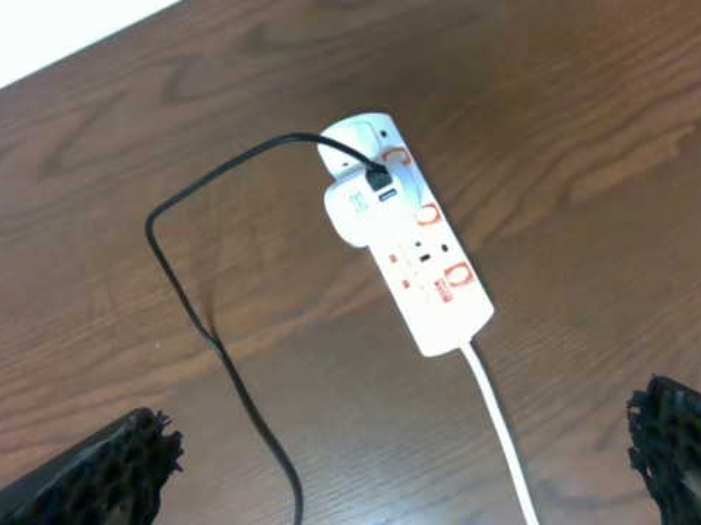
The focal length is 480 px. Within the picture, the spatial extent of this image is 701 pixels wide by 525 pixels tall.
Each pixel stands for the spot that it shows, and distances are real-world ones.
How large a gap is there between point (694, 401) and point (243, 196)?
0.39 metres

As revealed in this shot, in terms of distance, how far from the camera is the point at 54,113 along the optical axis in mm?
477

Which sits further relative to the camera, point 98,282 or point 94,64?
point 94,64

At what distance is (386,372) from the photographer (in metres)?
0.38

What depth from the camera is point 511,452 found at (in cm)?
35.3

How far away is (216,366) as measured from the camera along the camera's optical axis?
0.41 m

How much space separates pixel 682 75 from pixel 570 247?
18.1cm

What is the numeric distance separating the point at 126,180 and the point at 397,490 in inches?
14.22

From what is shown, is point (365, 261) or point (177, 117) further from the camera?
point (177, 117)

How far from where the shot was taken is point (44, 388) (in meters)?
0.43

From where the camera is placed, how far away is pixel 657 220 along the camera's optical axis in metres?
0.36

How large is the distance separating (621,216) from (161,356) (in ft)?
1.32

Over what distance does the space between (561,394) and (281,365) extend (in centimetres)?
22.4

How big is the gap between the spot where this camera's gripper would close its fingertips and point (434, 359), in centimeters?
29.1

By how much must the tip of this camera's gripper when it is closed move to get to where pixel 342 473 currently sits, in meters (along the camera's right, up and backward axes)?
(-0.012, -0.132, -0.279)

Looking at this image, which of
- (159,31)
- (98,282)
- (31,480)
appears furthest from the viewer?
(159,31)

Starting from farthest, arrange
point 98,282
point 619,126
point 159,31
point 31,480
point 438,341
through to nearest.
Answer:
1. point 159,31
2. point 98,282
3. point 619,126
4. point 438,341
5. point 31,480

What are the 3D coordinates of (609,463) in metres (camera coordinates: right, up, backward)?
(0.195, -0.151, -0.342)

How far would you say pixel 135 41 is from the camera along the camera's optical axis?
0.48 metres

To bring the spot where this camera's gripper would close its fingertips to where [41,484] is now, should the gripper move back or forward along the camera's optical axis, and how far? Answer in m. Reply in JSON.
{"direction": "back", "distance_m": 0.024}

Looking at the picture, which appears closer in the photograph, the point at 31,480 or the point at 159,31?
the point at 31,480

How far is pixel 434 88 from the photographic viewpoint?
1.361 ft

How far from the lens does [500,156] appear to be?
1.294 ft

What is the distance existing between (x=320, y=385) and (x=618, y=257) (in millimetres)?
262

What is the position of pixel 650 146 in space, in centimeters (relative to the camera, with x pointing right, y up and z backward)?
(25.0, 9.7, -37.4)

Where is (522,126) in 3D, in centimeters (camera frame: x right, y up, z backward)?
(14.8, 11.7, -39.6)

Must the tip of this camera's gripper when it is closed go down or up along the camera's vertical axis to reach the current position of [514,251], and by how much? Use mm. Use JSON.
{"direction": "up", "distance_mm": 43}
